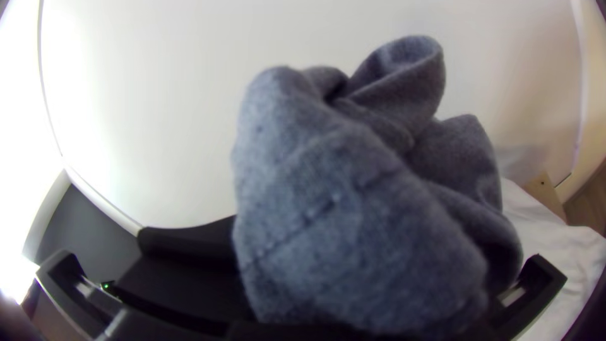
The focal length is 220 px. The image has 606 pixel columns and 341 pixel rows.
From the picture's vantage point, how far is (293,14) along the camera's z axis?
246 mm

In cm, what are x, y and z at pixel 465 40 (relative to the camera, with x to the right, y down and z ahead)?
(23.1, -14.9, 21.8)

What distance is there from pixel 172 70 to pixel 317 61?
0.836 ft

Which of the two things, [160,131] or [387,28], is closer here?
[387,28]

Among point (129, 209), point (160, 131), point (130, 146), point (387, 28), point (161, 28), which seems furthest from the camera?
point (129, 209)

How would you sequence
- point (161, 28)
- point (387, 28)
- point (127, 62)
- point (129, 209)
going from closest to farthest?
1. point (387, 28)
2. point (161, 28)
3. point (127, 62)
4. point (129, 209)

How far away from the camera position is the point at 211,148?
0.44 meters

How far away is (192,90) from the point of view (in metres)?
0.34

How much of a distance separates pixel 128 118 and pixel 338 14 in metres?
0.52

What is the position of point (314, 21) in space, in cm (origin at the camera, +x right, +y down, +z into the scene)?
(1.4, -16.0, 24.9)

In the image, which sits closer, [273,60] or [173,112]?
[273,60]

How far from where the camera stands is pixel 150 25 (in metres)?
0.26

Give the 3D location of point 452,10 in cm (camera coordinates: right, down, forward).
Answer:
(20.0, -18.1, 19.7)

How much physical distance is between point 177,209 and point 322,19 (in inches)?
30.52

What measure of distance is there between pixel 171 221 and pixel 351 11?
0.99 metres

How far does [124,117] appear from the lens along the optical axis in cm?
41.0

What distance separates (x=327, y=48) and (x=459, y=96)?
0.735 feet

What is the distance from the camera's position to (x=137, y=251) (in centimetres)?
121.8

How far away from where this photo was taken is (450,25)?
0.21m

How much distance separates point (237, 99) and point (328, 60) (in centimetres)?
16.4

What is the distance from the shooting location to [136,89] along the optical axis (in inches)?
13.74

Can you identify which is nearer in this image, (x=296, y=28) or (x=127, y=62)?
(x=296, y=28)

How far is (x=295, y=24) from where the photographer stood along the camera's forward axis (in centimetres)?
25.4
